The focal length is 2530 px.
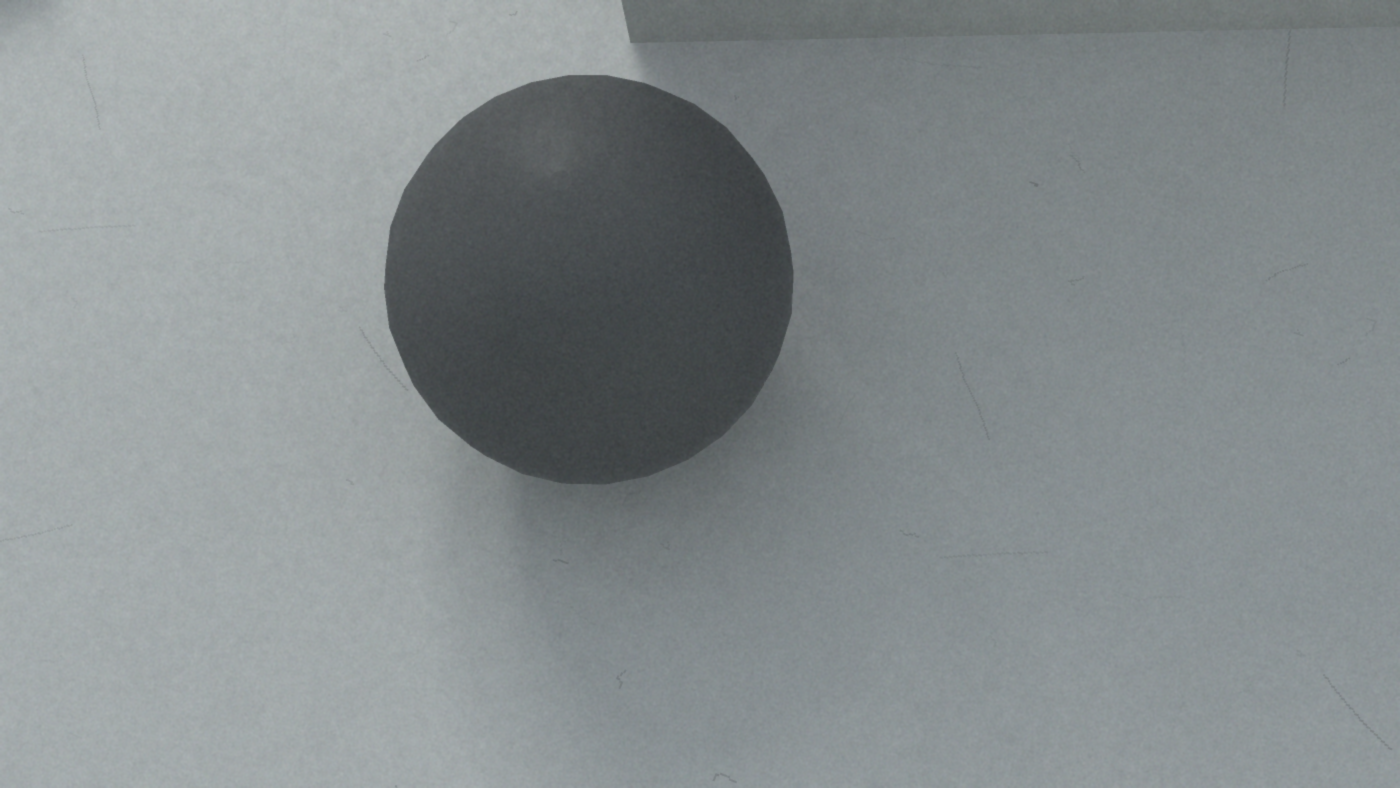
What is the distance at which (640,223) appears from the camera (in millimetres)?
326

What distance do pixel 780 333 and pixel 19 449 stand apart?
12.0 cm

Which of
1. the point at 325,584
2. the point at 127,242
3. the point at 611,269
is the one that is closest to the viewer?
the point at 611,269

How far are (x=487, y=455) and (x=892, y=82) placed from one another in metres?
0.09

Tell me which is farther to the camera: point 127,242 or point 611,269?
point 127,242

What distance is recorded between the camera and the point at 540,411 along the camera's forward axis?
13.05 inches

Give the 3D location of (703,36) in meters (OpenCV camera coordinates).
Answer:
(0.001, -0.056, 0.399)

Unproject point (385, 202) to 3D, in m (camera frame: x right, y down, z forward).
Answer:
(-0.049, -0.030, 0.394)

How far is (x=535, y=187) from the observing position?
327mm

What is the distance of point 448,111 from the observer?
39.9 centimetres

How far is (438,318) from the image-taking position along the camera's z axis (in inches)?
13.09

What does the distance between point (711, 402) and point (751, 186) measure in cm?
3.0

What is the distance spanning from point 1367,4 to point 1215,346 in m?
0.06

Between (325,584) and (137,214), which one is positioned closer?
(325,584)

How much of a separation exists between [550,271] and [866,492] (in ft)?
0.22

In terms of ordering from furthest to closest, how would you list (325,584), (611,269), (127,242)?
(127,242) → (325,584) → (611,269)

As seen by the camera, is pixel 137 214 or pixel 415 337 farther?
pixel 137 214

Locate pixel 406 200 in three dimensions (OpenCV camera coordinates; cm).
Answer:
(-4.0, -2.6, 34.2)

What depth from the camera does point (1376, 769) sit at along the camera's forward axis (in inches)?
13.50

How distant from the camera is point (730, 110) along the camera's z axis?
395 mm

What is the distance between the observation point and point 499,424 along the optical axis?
1.101 ft

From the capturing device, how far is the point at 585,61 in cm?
40.1

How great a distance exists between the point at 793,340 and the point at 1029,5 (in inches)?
2.52
